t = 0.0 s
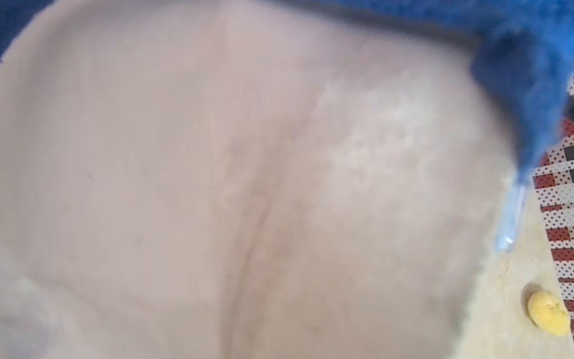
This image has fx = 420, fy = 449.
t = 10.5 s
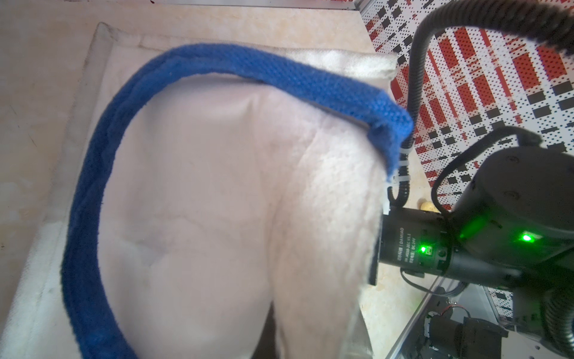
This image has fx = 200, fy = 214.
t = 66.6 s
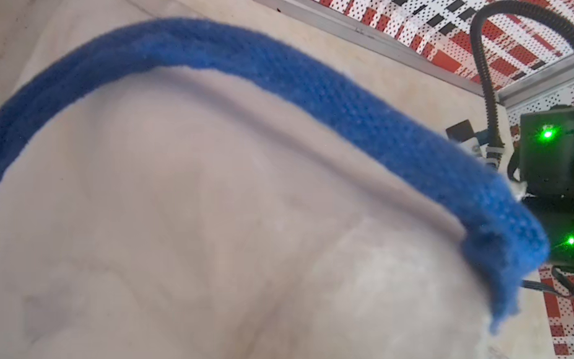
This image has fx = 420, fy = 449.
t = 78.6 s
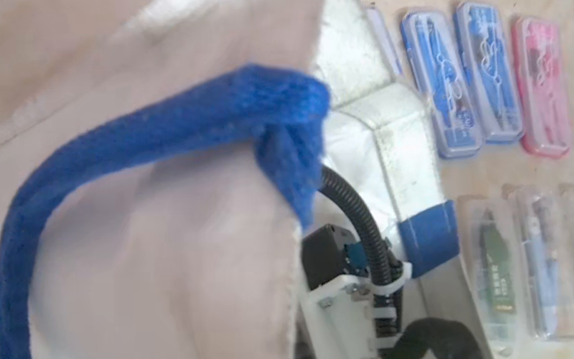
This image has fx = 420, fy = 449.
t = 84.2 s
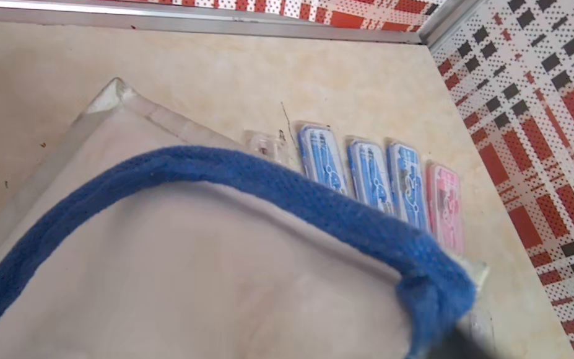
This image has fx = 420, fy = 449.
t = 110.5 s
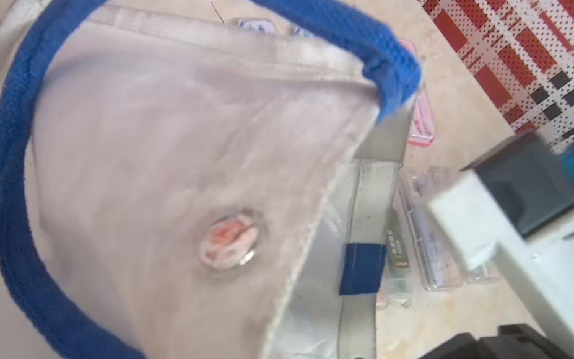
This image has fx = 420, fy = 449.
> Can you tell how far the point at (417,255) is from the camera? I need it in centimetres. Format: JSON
{"result_cm": 46.3}
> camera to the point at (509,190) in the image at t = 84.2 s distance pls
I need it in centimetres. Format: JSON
{"result_cm": 77.5}
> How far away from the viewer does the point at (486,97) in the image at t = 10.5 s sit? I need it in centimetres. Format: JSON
{"result_cm": 48.2}
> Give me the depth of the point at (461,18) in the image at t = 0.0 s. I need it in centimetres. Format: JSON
{"result_cm": 6.5}
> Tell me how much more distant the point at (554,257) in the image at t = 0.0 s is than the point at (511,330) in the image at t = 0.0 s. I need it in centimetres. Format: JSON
{"result_cm": 14.3}
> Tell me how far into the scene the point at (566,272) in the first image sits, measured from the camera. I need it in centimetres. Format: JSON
{"result_cm": 66.9}
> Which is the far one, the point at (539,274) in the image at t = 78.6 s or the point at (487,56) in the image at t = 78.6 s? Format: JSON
{"result": "point at (487,56) in the image at t = 78.6 s"}
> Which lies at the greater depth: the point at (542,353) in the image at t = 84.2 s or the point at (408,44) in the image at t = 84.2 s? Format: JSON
{"result": "point at (408,44) in the image at t = 84.2 s"}
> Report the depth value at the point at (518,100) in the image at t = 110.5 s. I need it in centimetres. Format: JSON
{"result_cm": 73.2}
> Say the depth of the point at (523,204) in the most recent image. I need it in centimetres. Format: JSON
{"result_cm": 14.4}
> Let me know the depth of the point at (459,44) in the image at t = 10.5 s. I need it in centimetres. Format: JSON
{"result_cm": 48.6}
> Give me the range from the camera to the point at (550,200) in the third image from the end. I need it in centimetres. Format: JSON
{"result_cm": 45.5}
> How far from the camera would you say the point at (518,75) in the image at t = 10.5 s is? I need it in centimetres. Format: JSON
{"result_cm": 43.3}
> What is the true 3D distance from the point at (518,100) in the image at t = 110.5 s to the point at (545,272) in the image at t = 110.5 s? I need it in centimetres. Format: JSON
{"result_cm": 67.6}
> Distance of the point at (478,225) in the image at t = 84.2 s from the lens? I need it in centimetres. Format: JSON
{"result_cm": 65.5}
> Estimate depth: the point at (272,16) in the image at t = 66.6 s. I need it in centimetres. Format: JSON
{"result_cm": 52.5}
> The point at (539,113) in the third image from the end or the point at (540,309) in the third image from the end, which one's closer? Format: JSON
{"result": "point at (540,309) in the third image from the end"}
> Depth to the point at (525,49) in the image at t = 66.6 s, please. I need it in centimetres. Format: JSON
{"result_cm": 77.6}
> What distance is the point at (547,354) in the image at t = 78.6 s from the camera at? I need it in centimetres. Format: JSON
{"result_cm": 40.0}
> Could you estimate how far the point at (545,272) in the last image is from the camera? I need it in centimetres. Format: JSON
{"result_cm": 14.2}
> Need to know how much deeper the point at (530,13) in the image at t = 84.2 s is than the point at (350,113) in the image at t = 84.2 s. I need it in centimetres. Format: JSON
{"result_cm": 10.3}
